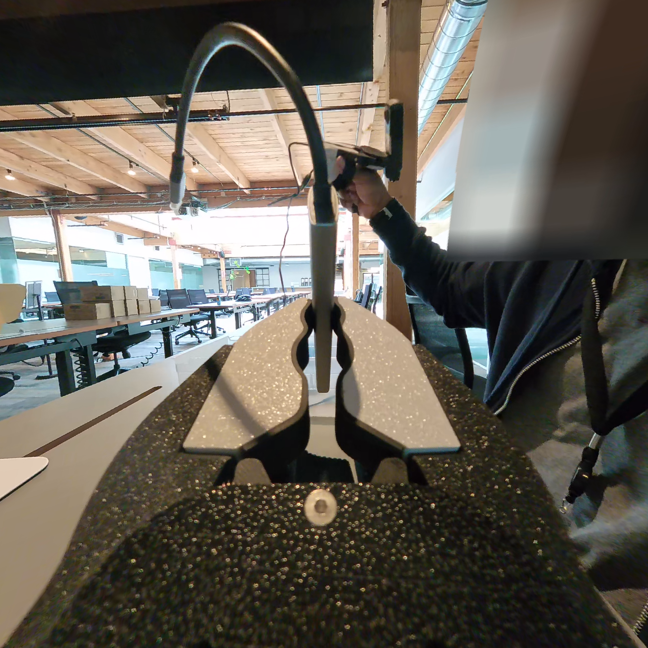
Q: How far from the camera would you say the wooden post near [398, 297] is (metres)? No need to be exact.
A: It's roughly 1.82 metres from the lens.
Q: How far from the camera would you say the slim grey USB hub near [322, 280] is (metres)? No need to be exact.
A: It's roughly 0.10 metres from the lens.
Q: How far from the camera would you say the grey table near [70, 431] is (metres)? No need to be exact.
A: It's roughly 0.42 metres from the lens.
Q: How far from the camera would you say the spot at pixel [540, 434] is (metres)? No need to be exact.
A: It's roughly 0.29 metres from the lens.
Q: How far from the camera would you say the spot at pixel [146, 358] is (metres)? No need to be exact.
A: It's roughly 3.82 metres from the lens.
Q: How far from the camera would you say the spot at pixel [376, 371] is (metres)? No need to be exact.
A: It's roughly 0.08 metres from the lens.
